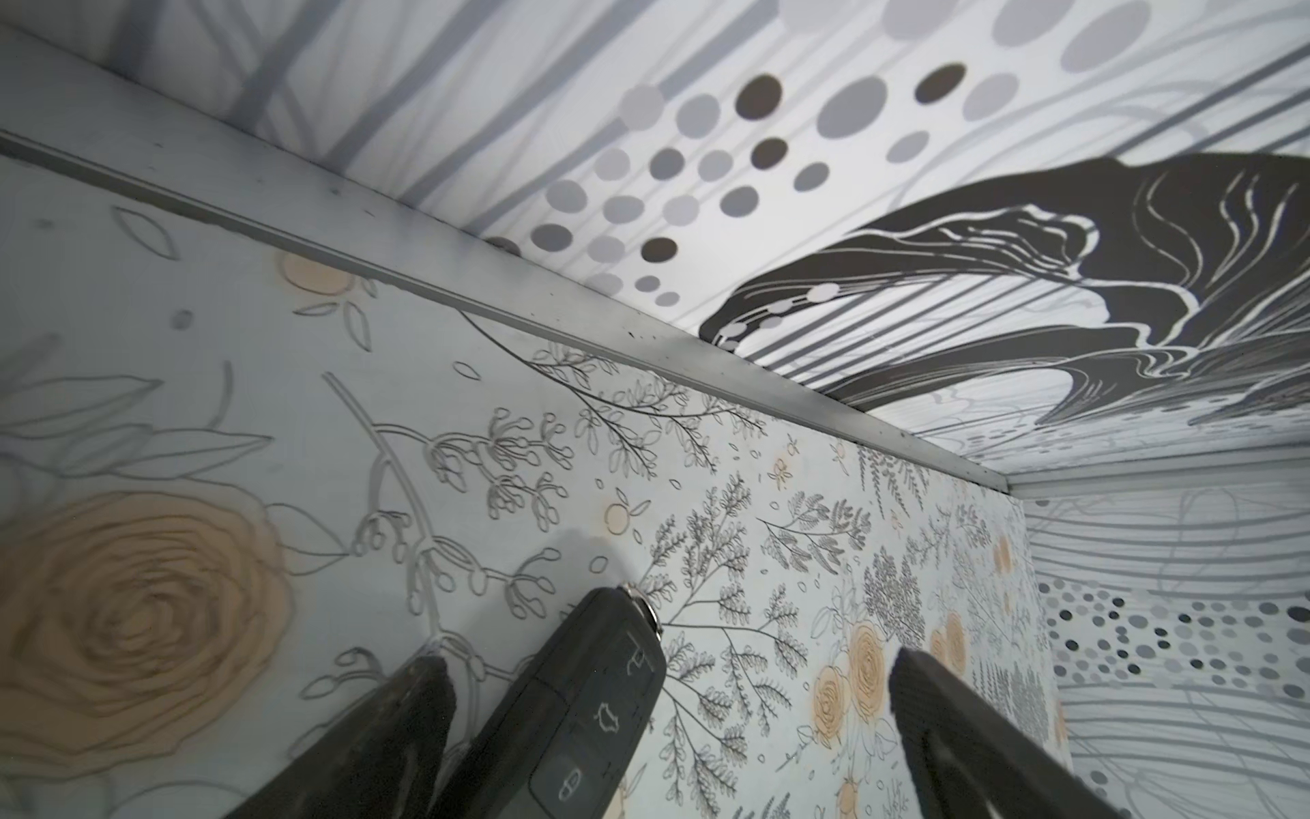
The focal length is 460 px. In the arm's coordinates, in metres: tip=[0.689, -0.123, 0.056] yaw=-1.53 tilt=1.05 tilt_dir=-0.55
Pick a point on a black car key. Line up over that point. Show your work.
Black car key: at (588, 714)
Spot straight below the gripper: (558, 652)
Gap right in the picture ≈ -0.001 m
Gap up in the picture ≈ -0.011 m
Picture right, in the arm's axes = (cos(yaw), sin(yaw)) = (cos(-1.53), sin(-1.53)) = (0.041, -0.999)
Picture up, in the arm's axes = (-sin(yaw), cos(yaw)) = (0.999, 0.041)
Move = gap right × picture right + gap up × picture up = -0.001 × (0.041, -0.999) + (-0.011) × (0.999, 0.041) = (-0.011, 0.001) m
Goal = tip + move = (0.689, -0.123) + (-0.011, 0.001) = (0.678, -0.122) m
Length of the move = √((-0.011)² + 0.001²) = 0.011 m
Lined up already (within 0.02 m)? 0.011 < 0.02, so yes
